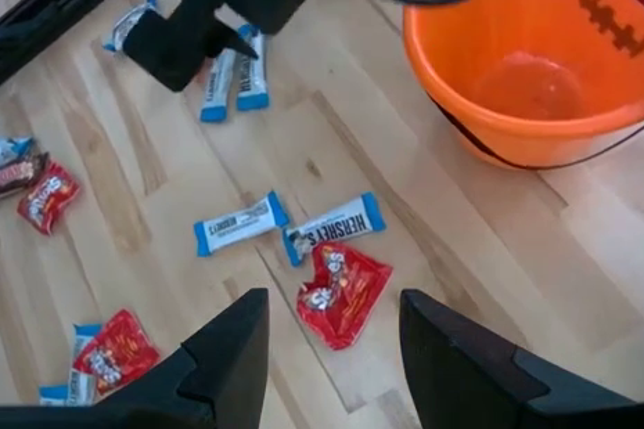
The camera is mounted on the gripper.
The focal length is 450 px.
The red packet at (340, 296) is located 25.9 cm from the end effector's fingertips.
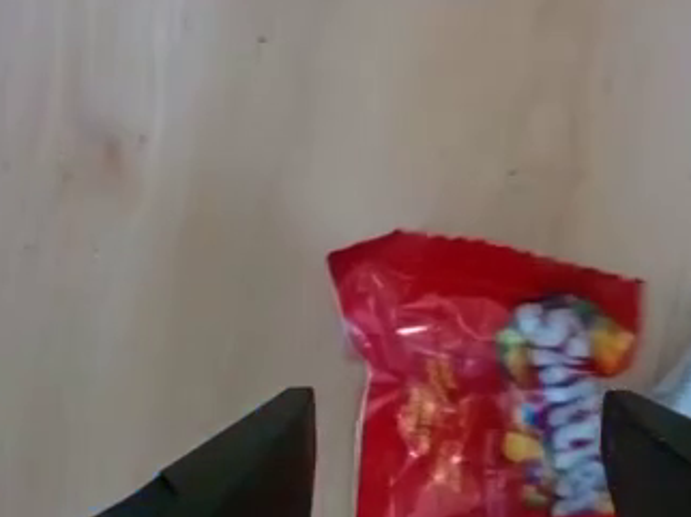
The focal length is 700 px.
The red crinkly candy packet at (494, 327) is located 2.6 cm from the end effector's fingertips.
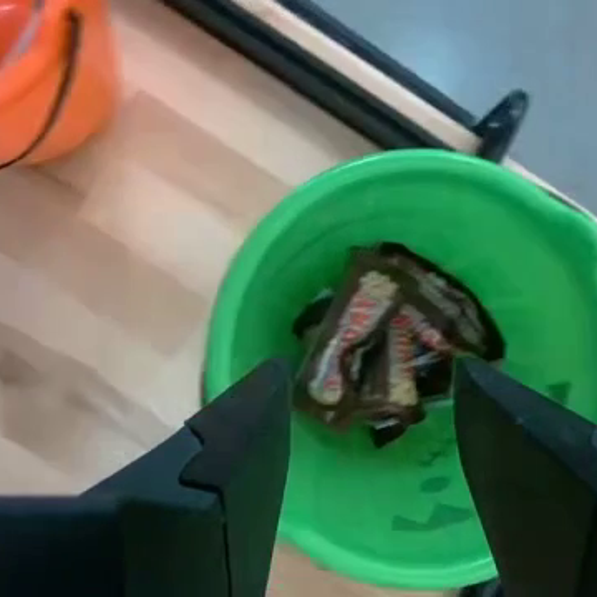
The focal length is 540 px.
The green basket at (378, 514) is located 15.0 cm from the end effector's fingertips.
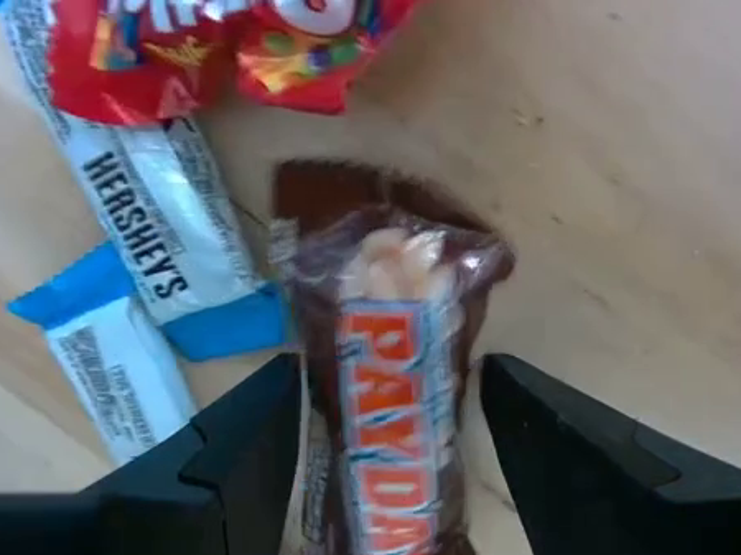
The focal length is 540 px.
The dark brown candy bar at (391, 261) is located 3.4 cm from the end effector's fingertips.
